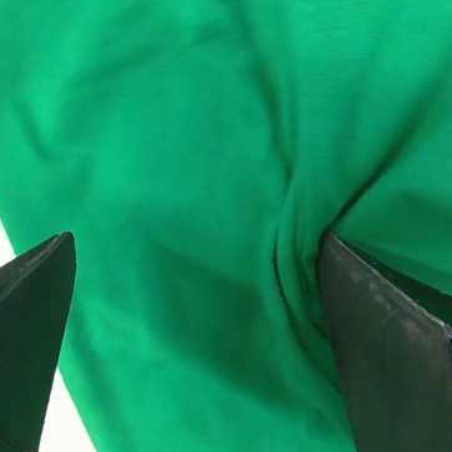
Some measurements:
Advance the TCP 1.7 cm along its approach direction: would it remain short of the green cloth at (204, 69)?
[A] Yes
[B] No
[A] Yes
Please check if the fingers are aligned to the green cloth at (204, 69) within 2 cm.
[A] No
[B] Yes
[A] No
